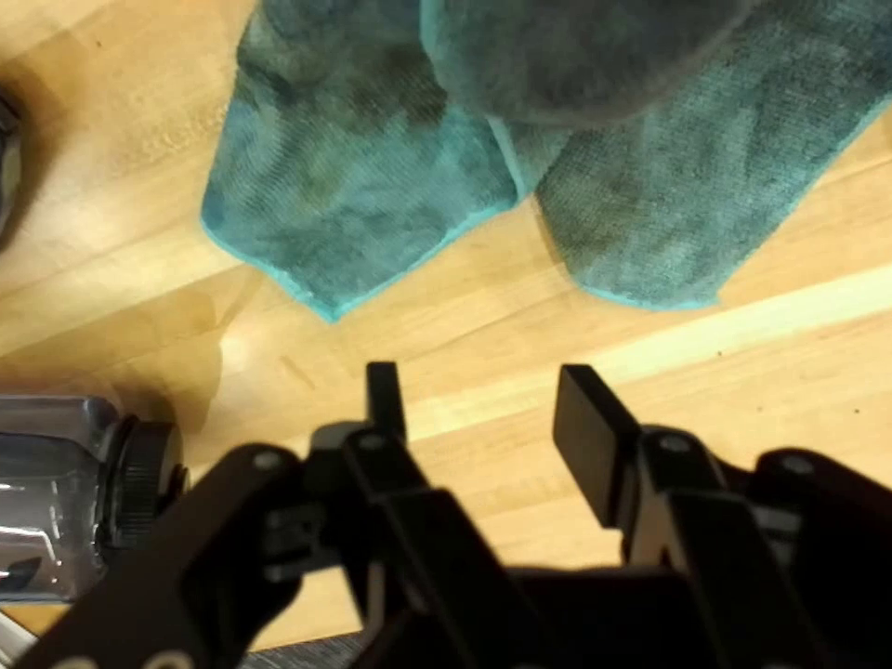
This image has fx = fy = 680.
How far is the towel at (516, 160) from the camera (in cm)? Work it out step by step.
Physical size ≈ 21.4 cm
Edge pixels: (215, 160), (832, 160)
Size in the image = 832 − 215 = 617 px
Depth = focal length × physical size / size in the image = 680 × 21.4 / 617 = 23.6 cm
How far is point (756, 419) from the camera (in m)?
0.337
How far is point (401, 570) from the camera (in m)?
0.091
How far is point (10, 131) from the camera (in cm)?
22.0
